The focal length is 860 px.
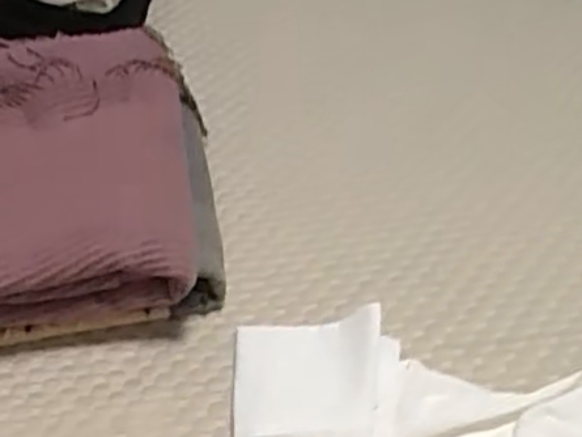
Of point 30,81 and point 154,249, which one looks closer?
point 154,249

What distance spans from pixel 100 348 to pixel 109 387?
36 millimetres

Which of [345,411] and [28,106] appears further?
[28,106]

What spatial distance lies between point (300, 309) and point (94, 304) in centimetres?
17.5

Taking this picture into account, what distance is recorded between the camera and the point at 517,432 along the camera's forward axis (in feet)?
2.077

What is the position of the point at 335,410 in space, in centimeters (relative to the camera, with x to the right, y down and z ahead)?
(3.0, 13.8, 64.9)

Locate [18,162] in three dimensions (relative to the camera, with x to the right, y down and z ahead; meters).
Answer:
(-0.229, -0.046, 0.701)

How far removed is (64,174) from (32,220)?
0.193ft

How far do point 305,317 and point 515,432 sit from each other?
0.186 meters

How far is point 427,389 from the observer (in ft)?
2.193

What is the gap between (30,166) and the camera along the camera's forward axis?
0.699m

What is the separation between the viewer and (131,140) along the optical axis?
734 mm

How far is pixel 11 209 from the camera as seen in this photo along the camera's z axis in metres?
0.662

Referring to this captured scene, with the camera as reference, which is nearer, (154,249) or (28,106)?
(154,249)

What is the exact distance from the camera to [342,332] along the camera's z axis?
27.74 inches

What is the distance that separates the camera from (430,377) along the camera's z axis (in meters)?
0.683

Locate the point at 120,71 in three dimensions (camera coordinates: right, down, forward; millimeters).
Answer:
(-156, -135, 767)

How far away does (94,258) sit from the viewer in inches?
25.29

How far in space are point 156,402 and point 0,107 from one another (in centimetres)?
29.2

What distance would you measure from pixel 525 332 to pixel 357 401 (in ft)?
0.529

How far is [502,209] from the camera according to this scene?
2.632 feet
